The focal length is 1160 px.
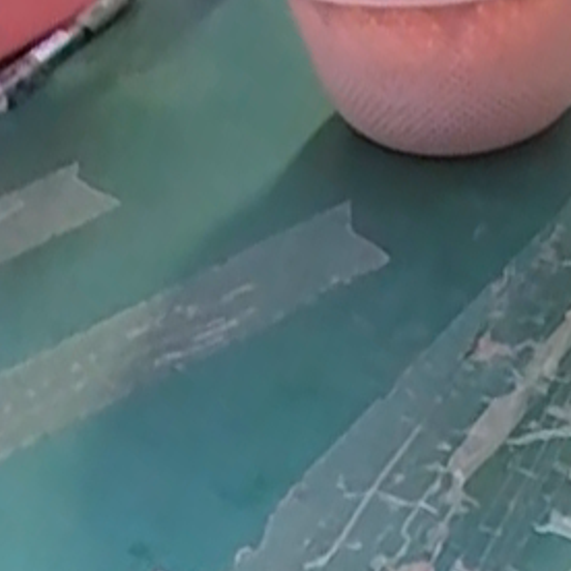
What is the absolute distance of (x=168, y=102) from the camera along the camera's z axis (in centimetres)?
53.1

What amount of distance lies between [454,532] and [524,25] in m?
0.187

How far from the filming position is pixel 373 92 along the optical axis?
43.5 centimetres

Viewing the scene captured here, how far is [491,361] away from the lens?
1.187ft

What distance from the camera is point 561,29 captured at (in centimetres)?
41.5

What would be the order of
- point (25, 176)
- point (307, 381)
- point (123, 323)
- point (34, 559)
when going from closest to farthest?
point (34, 559) → point (307, 381) → point (123, 323) → point (25, 176)

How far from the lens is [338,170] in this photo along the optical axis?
0.456 m

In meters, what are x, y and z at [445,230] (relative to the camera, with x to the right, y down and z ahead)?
(0.058, -0.020, 0.421)

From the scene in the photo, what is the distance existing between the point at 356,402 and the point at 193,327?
73 millimetres

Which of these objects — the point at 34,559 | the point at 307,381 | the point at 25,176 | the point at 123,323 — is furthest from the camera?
the point at 25,176

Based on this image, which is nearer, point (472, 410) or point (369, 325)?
point (472, 410)

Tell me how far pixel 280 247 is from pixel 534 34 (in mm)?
119

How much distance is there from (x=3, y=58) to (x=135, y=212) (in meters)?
0.136

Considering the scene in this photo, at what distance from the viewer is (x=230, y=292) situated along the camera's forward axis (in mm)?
415

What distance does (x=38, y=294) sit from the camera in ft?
1.425

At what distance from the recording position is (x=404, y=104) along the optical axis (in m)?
0.432

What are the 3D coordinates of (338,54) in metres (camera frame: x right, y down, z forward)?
(0.020, -0.084, 0.430)

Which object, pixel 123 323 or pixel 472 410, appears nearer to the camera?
pixel 472 410

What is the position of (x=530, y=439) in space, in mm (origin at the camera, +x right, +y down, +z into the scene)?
(72, 45, 334)

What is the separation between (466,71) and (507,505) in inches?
6.65

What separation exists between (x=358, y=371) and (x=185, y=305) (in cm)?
7.5

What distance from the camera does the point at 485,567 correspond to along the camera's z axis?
0.300 m

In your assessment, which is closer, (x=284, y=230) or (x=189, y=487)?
(x=189, y=487)
